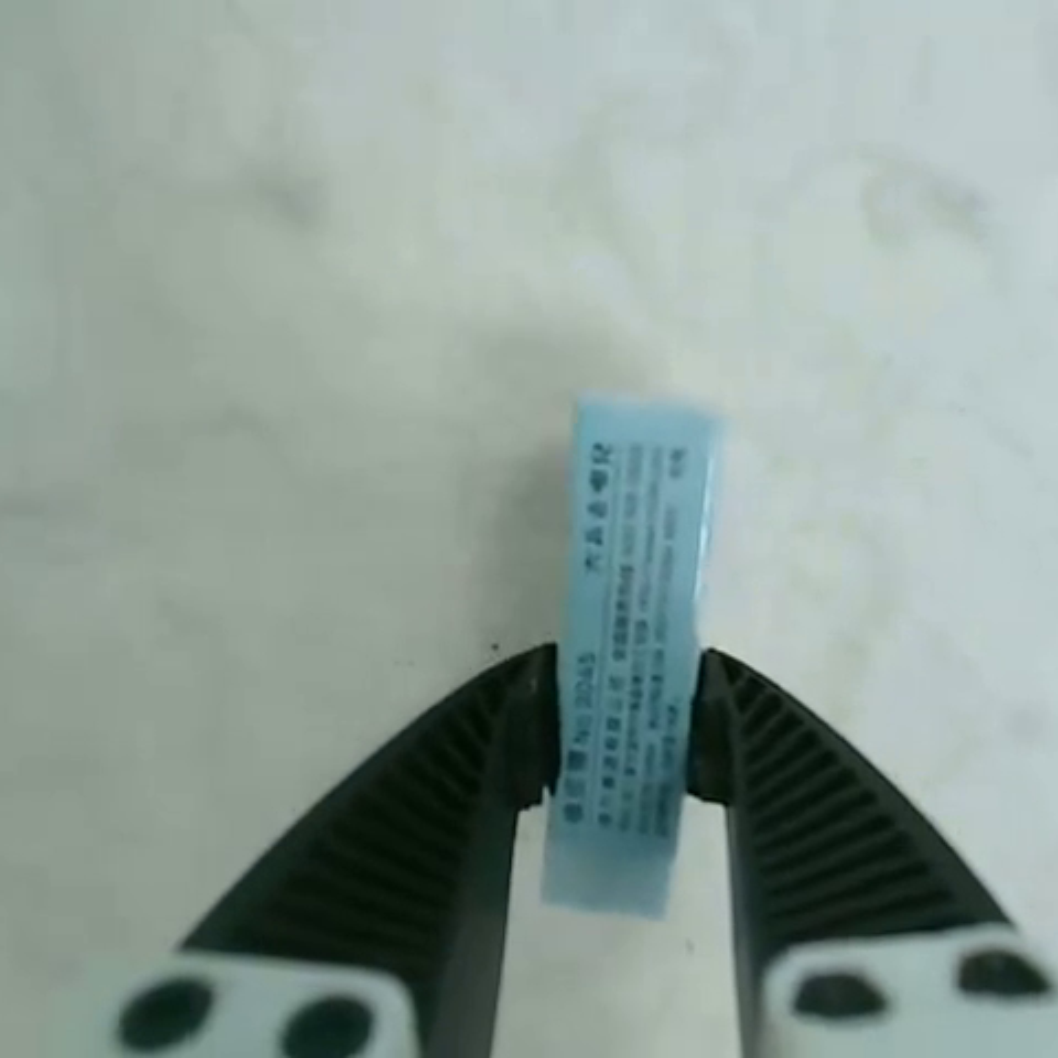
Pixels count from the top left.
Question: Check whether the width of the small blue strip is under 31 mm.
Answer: Yes.

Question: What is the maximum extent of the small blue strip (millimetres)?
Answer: 67

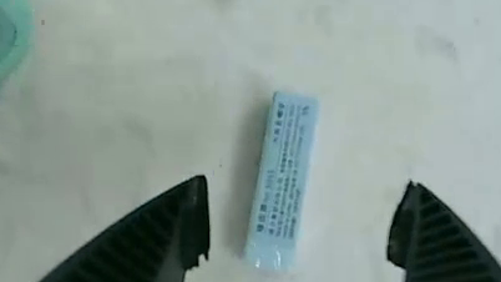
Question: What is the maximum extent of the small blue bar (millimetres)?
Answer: 57

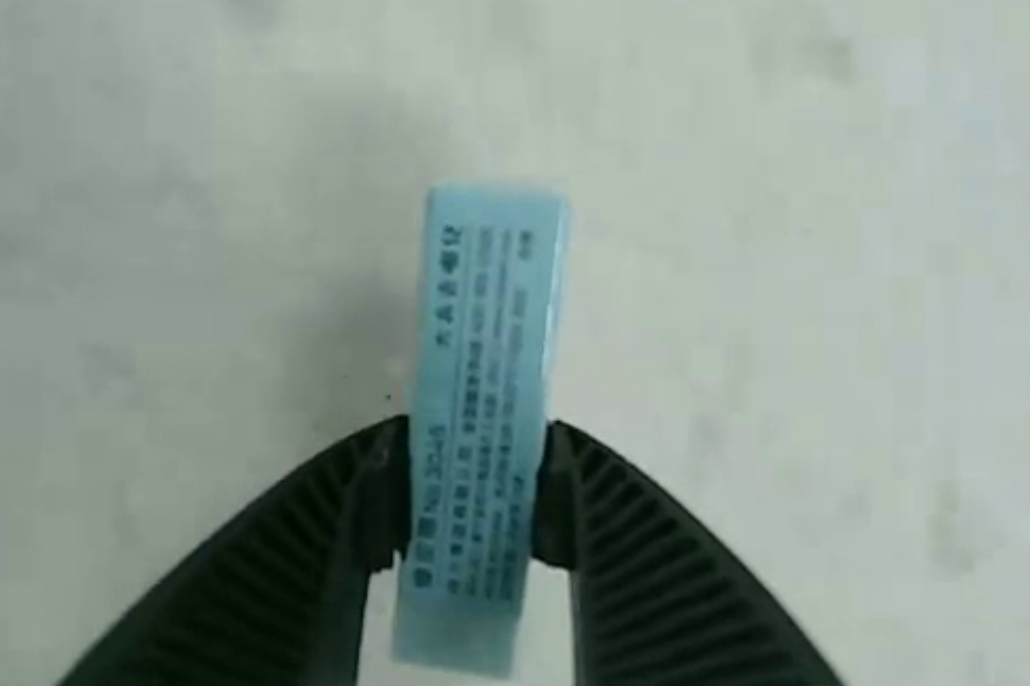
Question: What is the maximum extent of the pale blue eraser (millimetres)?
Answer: 64

